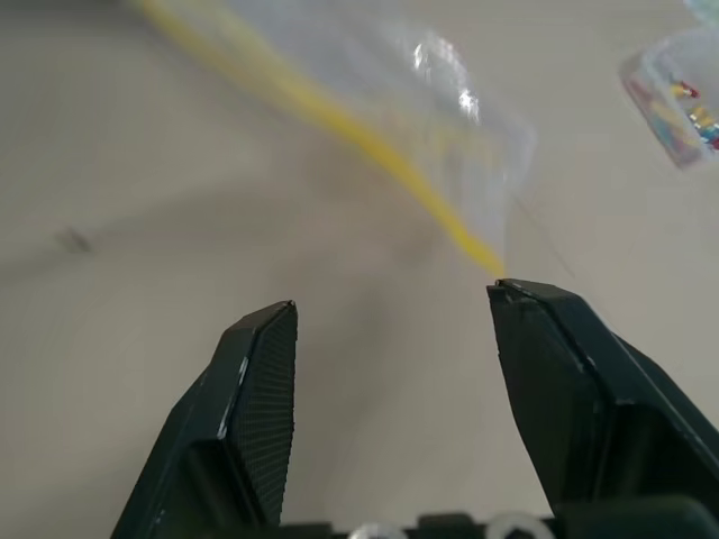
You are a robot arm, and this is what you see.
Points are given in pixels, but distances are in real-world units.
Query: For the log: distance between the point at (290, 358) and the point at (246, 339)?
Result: 2.2 centimetres
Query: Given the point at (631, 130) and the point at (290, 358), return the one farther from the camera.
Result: The point at (631, 130)
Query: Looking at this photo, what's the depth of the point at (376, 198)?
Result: 20.5 centimetres
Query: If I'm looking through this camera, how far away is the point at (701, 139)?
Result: 33.9 centimetres
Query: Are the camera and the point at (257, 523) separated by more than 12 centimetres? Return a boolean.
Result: False
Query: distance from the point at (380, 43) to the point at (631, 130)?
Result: 20.2 centimetres
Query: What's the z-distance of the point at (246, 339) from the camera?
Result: 7.5 centimetres
